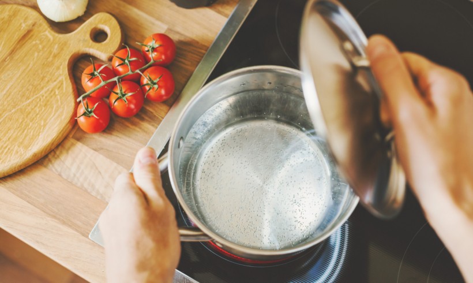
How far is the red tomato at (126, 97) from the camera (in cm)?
64.6
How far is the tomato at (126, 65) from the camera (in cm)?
67.6
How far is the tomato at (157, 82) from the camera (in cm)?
65.3
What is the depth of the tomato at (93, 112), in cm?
63.9
